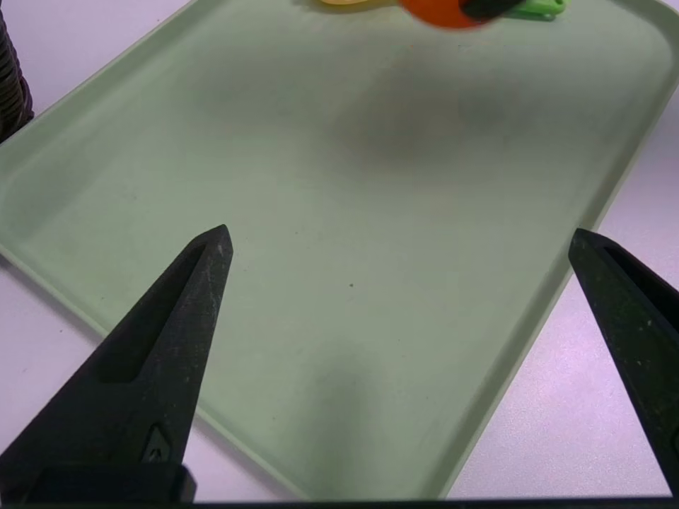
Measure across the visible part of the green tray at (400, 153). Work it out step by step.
True size ≈ 27.3 cm
Opposite edges: (130, 49), (558, 293)
Size in the image = √((558 - 130)² + (293 - 49)²) = 493 px
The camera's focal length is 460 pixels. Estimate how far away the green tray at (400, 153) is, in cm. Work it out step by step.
Distance from the camera = focal length × true size / size in the image = 460 × 27.3 / 493 = 25.5 cm
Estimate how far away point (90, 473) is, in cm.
5.8
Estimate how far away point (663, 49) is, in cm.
31.0
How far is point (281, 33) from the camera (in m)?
0.29
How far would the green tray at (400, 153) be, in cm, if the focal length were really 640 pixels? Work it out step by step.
Distance from the camera = focal length × true size / size in the image = 640 × 27.3 / 493 = 35.4 cm
